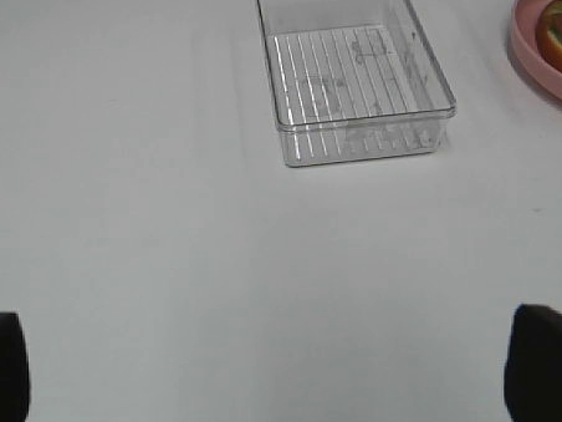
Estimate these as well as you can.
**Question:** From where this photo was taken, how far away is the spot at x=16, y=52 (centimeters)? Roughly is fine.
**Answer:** Approximately 58 cm.

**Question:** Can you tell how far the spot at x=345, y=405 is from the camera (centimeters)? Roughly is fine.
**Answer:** Approximately 36 cm.

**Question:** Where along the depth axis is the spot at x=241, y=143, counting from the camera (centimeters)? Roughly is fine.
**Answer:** Approximately 50 cm.

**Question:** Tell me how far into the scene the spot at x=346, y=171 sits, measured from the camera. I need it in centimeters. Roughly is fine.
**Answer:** Approximately 48 cm.

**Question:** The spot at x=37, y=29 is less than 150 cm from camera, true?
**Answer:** Yes.

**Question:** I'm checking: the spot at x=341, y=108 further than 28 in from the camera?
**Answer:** No.

